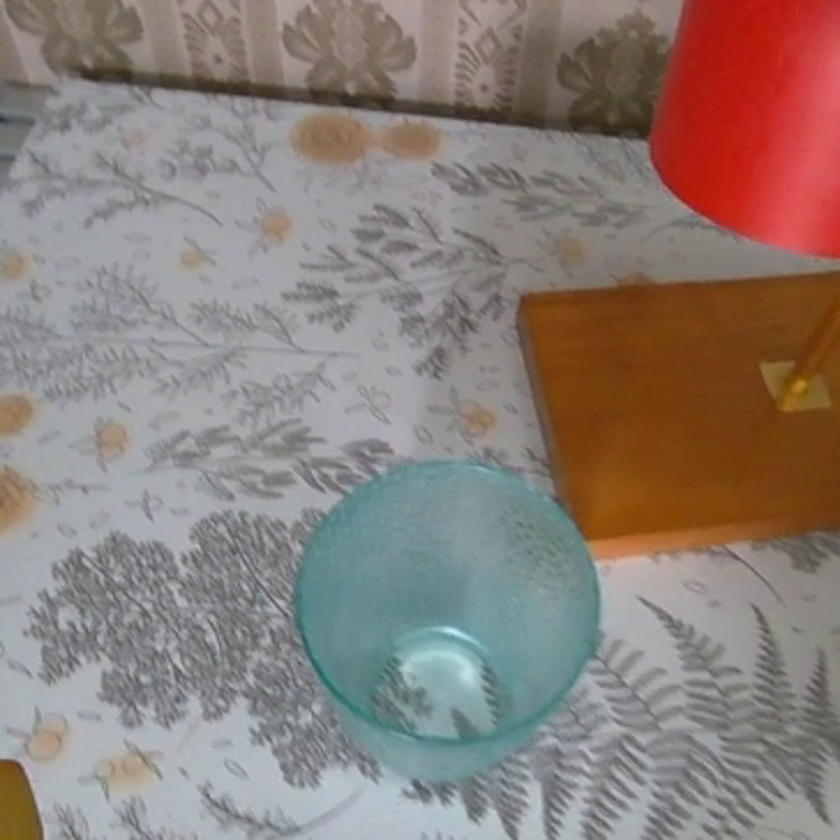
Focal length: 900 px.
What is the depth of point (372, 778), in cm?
29.7
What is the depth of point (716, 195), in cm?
20.7
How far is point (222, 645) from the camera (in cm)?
31.7
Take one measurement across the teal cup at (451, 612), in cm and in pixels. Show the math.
True size: about 7.9 cm
Edge pixels: (374, 476), (525, 741)
Size in pixels = sqrt((525 - 374)^2 + (741 - 476)^2) = 305 px
